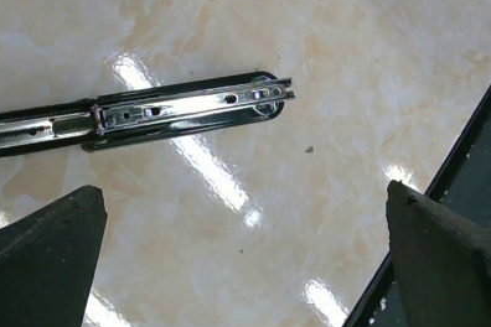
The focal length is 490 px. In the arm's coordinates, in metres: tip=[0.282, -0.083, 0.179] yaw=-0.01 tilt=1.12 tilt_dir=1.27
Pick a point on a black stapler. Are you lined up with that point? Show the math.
Black stapler: pixel (146, 113)
Going straight down, the gripper lands at: (106, 208)
Offset right in the picture: about 0.013 m
Offset up in the picture: about 0.055 m
Picture right, in the arm's axes = (cos(yaw), sin(yaw)) = (cos(-0.01), sin(-0.01)) = (1.000, -0.010)
Picture up, in the arm's axes = (-sin(yaw), cos(yaw)) = (0.010, 1.000)
Move = offset right * picture right + offset up * picture up = 0.013 * (1.000, -0.010) + 0.055 * (0.010, 1.000) = (0.014, 0.055) m
Goal = tip + move = (0.282, -0.083) + (0.014, 0.055) = (0.296, -0.028) m
Distance to move = sqrt(0.014^2 + 0.055^2) = 0.057 m
Lined up (within 0.02 m)? 0.057 >= 0.02, so no
